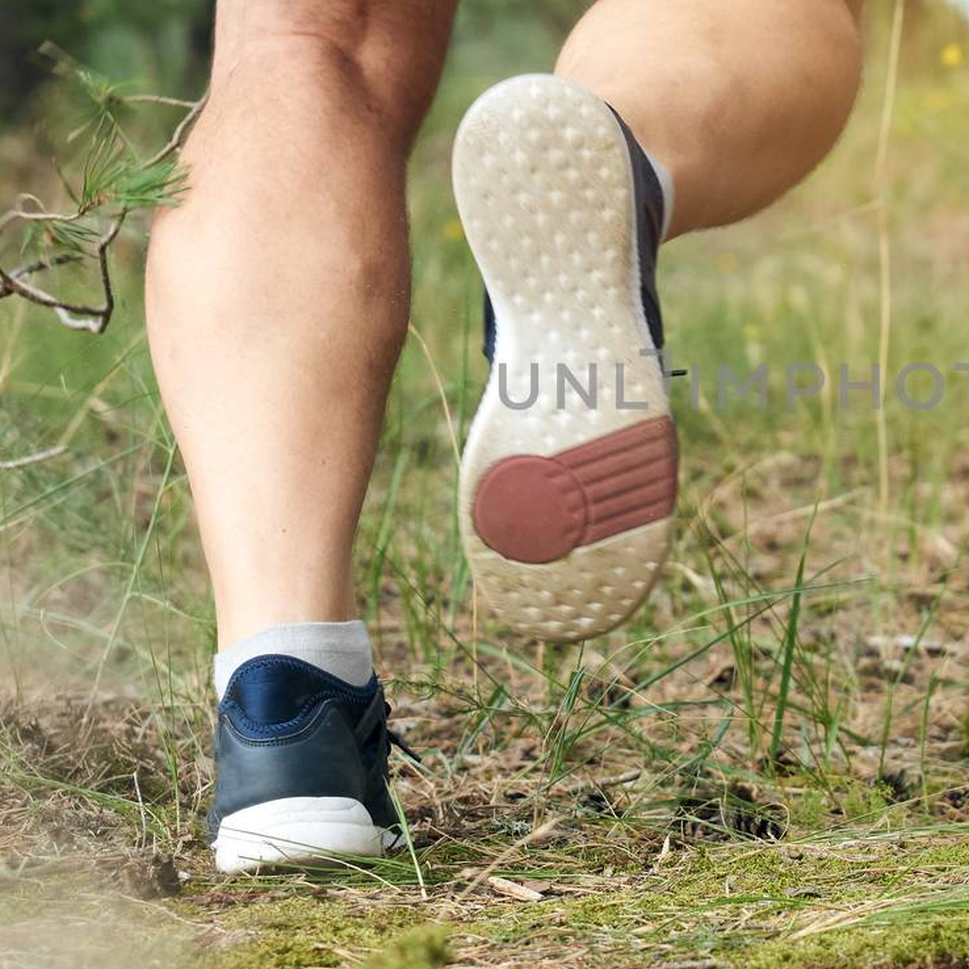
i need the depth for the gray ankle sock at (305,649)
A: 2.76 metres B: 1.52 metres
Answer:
B
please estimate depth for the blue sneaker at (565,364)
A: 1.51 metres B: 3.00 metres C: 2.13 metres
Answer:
A
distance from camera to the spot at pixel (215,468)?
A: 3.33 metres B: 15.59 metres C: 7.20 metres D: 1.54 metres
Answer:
D
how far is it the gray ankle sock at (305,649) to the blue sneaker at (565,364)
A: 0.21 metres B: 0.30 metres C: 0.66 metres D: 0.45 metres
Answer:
A
